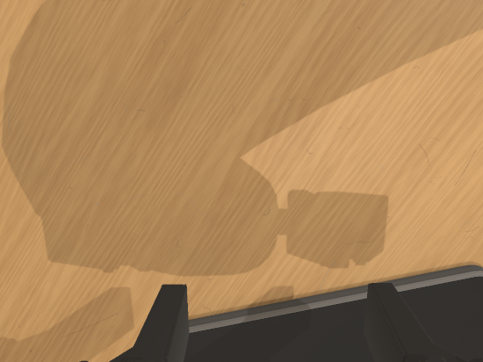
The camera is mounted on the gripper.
The phone, left of the hand or right of it?

right

lateral offset of the spot at (468, 227) from the gripper fingers, in millimetres?

right by 91 millimetres

Tell me the horizontal and vertical moves to align the end effector with the spot at (139, 253). (in millimetres)

left by 60 millimetres and up by 4 millimetres

If the hand keeps moving straight where it points, how far until the fingertips are level with the phone, in millimetres?

~28 millimetres

Is the pointing axis of your fingers within 50 millimetres of the spot at (478, 346)?

no

In the image, to point at the spot at (468, 227), up or down for the end effector?

up

How far ahead of the fingertips, along the approach axis, is the spot at (468, 227), in millimetres?

~38 millimetres

